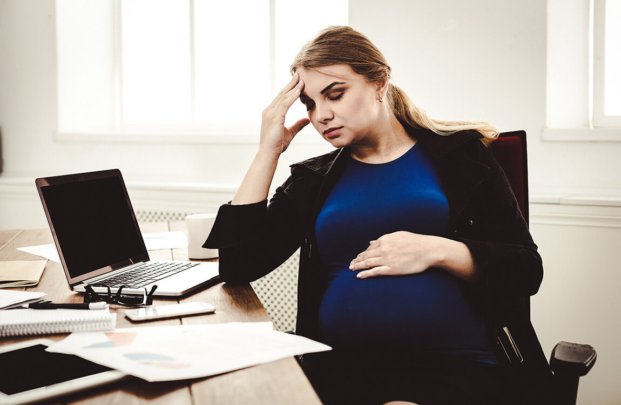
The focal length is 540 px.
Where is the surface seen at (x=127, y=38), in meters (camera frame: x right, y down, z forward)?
(-1.05, -0.94, 3.13)

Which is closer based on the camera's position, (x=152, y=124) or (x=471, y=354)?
(x=471, y=354)

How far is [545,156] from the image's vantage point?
196cm

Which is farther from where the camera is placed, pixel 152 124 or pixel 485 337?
pixel 152 124

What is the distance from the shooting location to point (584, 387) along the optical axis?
6.17 feet

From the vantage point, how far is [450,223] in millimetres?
1247

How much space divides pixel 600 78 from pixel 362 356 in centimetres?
153

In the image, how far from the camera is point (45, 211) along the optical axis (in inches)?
43.4

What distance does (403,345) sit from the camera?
112 cm

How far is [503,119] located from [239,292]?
1306mm

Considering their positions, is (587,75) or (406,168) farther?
(587,75)

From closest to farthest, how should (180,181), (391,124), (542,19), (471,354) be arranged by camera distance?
(471,354)
(391,124)
(542,19)
(180,181)

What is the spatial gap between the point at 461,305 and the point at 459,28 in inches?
50.4

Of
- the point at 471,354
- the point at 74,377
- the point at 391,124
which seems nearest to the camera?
the point at 74,377

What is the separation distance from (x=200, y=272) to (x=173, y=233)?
0.56 meters

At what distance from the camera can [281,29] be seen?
9.11ft

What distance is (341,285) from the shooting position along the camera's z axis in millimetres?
1213

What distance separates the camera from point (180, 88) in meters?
3.07

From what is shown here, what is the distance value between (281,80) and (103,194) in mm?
1697

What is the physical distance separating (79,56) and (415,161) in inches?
94.1

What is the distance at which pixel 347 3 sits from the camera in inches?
103

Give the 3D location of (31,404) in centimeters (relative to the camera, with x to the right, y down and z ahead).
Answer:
(-33, 24, 65)

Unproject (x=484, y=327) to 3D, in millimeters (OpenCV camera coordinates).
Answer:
(381, 273, 1189)
